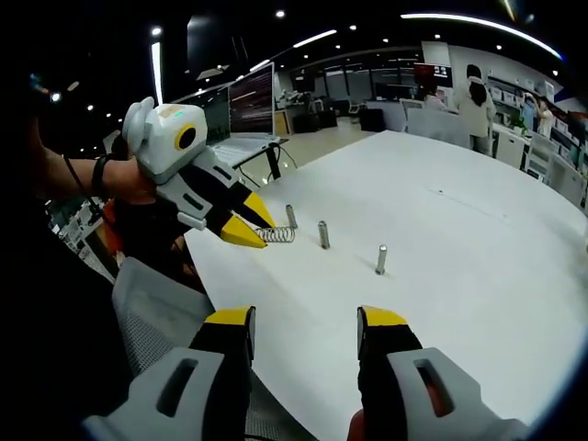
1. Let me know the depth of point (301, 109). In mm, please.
~4623mm
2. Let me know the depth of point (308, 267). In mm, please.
~337mm
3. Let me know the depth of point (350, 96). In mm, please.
~4259mm
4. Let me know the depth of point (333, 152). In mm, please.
~796mm
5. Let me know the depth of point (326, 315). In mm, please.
~258mm
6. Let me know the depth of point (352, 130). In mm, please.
~4276mm
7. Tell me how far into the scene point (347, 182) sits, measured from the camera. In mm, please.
~557mm
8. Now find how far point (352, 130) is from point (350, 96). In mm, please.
~1072mm
